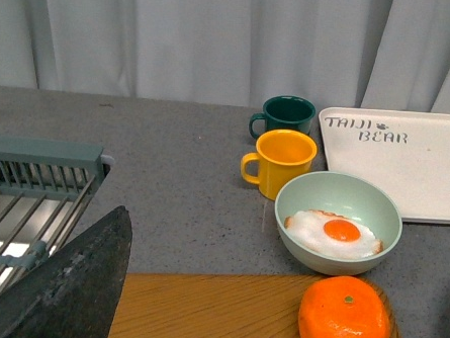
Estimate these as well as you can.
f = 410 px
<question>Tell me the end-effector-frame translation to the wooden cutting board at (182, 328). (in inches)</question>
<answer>3.1 in to the left, 9.9 in down, 6.0 in forward.</answer>
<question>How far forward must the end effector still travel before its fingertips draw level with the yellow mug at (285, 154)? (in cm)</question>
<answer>38.4 cm.</answer>
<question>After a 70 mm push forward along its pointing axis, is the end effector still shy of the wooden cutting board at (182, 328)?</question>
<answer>Yes.</answer>
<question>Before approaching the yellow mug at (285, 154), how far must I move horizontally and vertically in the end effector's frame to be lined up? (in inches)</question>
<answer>1.0 in to the right, 8.3 in down.</answer>
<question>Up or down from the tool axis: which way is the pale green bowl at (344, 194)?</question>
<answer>Down.</answer>
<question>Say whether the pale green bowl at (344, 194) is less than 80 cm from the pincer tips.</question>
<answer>Yes.</answer>
